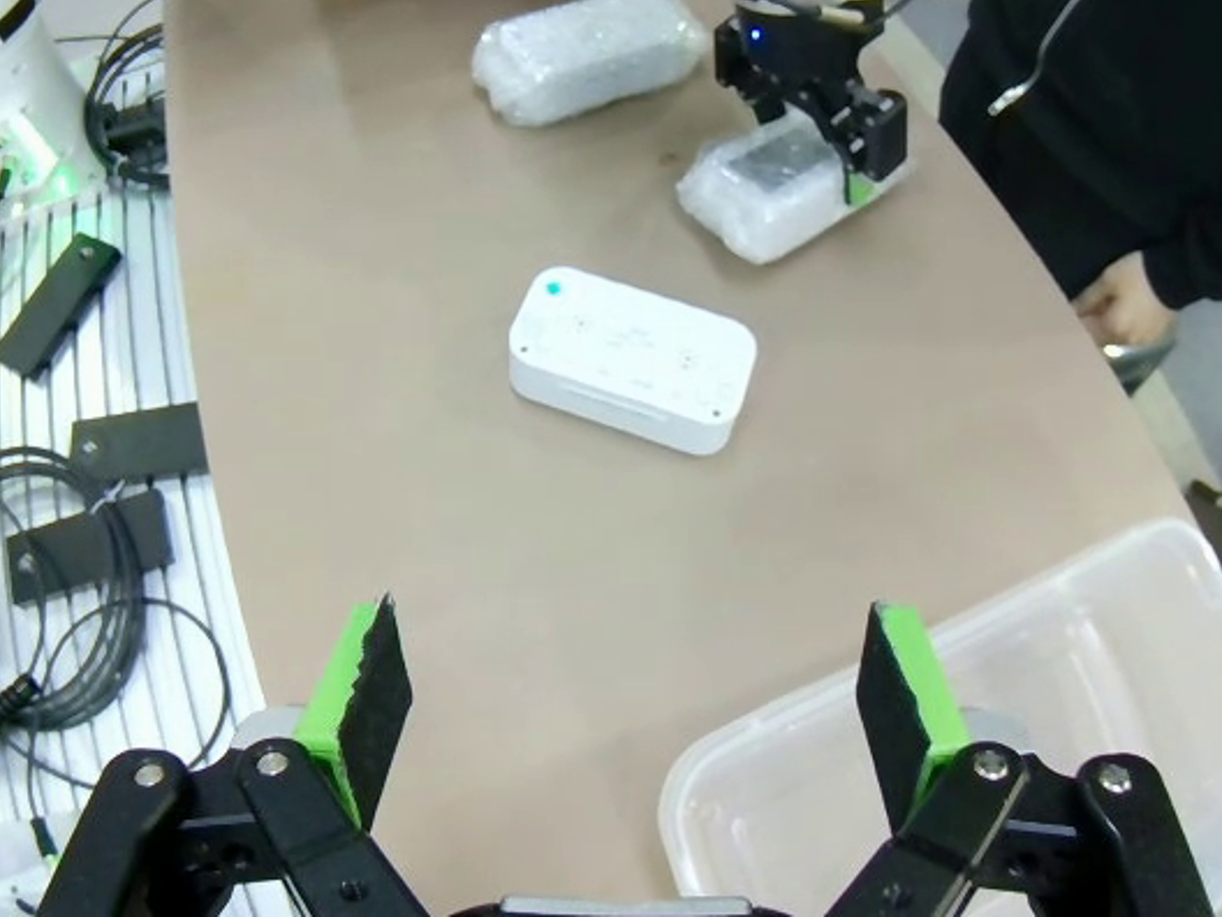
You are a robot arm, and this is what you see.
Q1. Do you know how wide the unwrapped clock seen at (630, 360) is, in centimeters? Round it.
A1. 8 centimeters

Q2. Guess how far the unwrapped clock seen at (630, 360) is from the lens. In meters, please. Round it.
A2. 0.46 meters

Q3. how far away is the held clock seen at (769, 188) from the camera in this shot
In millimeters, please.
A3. 511 millimeters

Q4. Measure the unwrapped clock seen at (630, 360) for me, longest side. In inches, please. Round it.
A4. 5 inches

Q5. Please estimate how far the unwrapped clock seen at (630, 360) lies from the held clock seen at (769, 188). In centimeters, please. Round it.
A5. 15 centimeters

